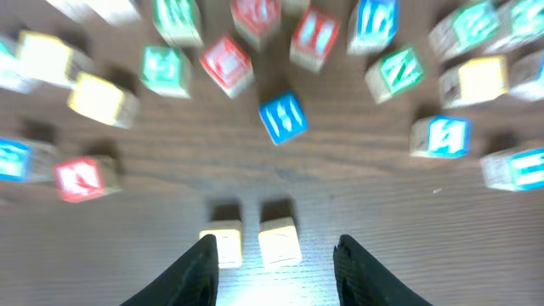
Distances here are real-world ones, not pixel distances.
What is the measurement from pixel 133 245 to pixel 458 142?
293mm

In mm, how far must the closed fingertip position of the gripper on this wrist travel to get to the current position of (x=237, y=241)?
131

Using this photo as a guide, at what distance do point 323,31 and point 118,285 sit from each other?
0.925 feet

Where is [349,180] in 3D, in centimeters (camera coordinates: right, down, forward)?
(6.9, 2.5, 25.2)

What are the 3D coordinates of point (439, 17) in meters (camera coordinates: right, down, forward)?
(0.154, -0.127, 0.255)

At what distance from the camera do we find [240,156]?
0.816 feet

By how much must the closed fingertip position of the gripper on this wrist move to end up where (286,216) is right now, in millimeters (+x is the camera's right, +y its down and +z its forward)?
(13, 23, 155)

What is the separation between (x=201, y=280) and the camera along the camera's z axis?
0.080m

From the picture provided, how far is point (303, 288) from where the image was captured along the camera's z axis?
25.0 centimetres

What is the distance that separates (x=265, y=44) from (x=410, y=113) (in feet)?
0.484

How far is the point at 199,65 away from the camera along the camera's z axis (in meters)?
0.248

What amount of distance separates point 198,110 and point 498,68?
0.840 ft

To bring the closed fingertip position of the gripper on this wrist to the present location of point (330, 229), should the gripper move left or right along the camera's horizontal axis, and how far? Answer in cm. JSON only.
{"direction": "right", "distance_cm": 5.2}

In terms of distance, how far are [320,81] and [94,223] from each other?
24.0 centimetres

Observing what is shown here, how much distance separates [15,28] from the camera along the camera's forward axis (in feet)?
0.799

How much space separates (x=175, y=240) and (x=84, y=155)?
112 mm

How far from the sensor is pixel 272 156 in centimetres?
25.0

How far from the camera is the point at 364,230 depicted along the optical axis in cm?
25.2

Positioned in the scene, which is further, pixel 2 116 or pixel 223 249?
pixel 2 116

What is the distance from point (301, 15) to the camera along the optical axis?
25.0 cm

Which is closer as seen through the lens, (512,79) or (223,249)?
(223,249)

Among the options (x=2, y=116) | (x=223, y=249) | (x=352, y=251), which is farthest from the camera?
(x=2, y=116)

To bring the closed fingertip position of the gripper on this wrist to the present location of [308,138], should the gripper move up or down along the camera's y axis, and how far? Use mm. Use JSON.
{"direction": "up", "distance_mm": 47}

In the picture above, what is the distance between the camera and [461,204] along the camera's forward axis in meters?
0.255

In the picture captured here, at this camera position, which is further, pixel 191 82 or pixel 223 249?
pixel 191 82

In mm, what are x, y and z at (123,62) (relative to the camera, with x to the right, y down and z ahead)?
(-135, -82, 246)

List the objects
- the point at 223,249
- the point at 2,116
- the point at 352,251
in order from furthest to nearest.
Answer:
the point at 2,116 > the point at 223,249 > the point at 352,251
